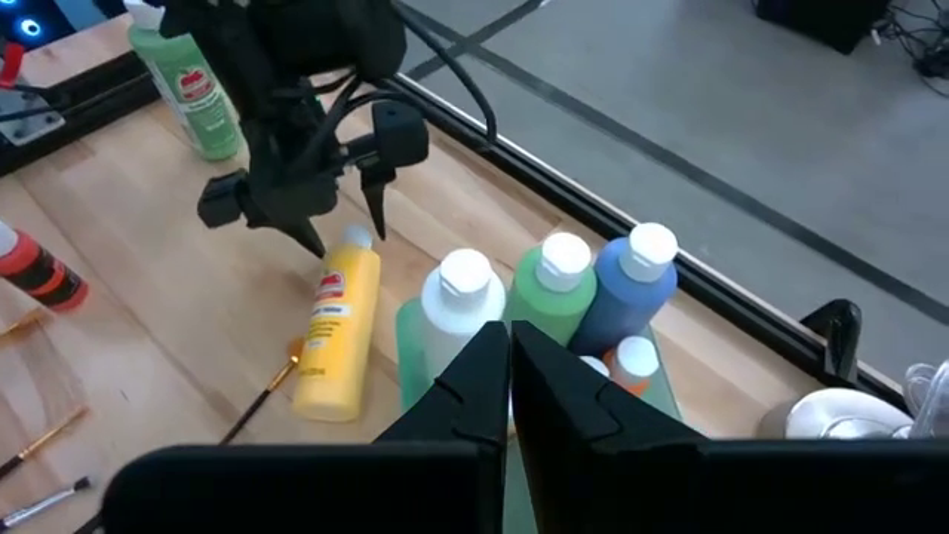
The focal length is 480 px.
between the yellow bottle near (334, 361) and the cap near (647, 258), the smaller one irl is the cap.
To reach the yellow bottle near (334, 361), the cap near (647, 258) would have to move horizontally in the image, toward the left.
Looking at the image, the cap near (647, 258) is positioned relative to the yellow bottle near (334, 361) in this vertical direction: up.
